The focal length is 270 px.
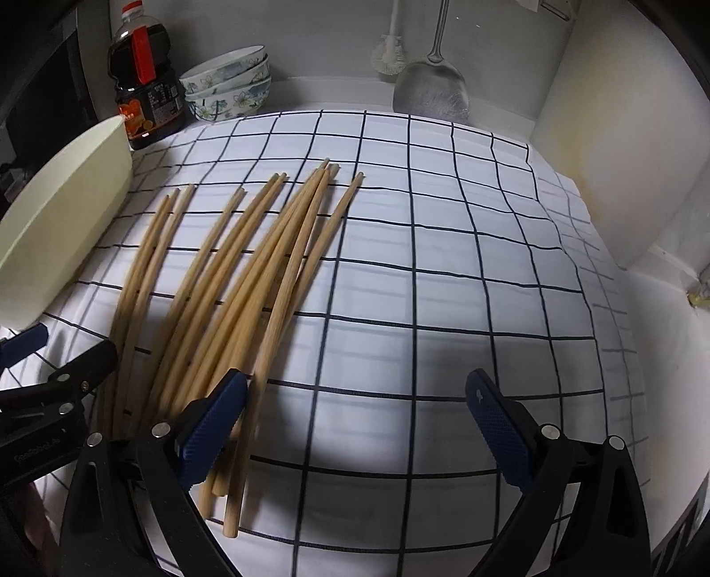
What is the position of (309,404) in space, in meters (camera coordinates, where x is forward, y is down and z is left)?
(0.121, 0.048, 0.022)

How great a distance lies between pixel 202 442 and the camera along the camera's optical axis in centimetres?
6.8

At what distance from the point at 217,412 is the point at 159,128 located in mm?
411

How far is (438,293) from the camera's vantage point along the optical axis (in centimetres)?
15.8

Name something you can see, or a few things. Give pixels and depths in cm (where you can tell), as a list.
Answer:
- metal spatula [431, 89]: 23.0 cm
- pale board [621, 133]
- dark sauce bottle [147, 98]

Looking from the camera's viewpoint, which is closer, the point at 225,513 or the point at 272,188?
the point at 225,513

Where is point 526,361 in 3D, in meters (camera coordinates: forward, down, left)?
(0.137, 0.034, -0.101)

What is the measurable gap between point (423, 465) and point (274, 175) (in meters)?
0.230

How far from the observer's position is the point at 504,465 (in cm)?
6.7

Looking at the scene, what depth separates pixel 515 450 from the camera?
6.4cm

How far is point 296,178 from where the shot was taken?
20.8 cm

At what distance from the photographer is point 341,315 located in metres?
0.147

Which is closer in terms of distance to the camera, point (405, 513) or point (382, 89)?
point (405, 513)

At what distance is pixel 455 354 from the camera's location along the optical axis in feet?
0.455

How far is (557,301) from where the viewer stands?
15.7 centimetres

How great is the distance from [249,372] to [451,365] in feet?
0.340

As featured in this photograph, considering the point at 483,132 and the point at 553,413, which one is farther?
the point at 483,132

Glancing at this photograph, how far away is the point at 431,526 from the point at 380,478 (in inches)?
1.44
